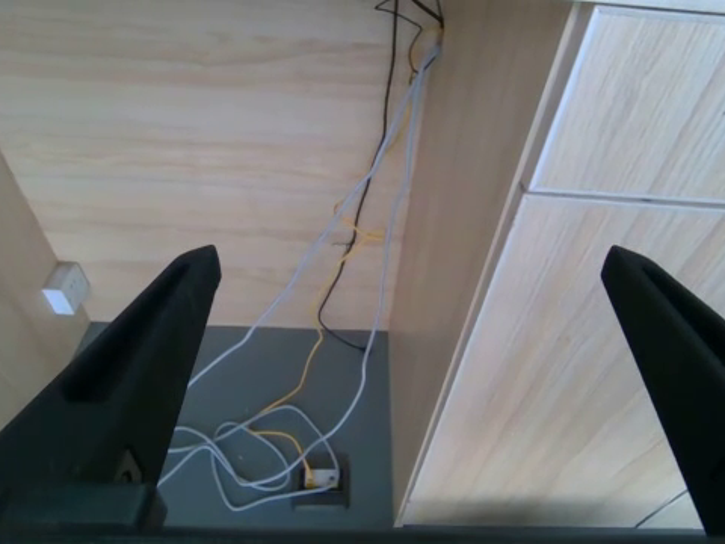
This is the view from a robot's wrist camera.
- Euclidean distance point (222, 448) to point (330, 160) (centimeters): 65.2
- closer to viewer point (231, 485) vs point (464, 97): point (464, 97)
- point (194, 195) ↔ point (561, 115) distance (centimeters): 81.0
- point (561, 115) vs point (505, 248) closest: point (561, 115)
- distance to point (222, 448) minus distance to point (330, 160) (centimeters): 14.7
- distance point (464, 97) to point (231, 485) (centimeters): 88.1
- point (194, 195) camera range (centimeters): 100.8
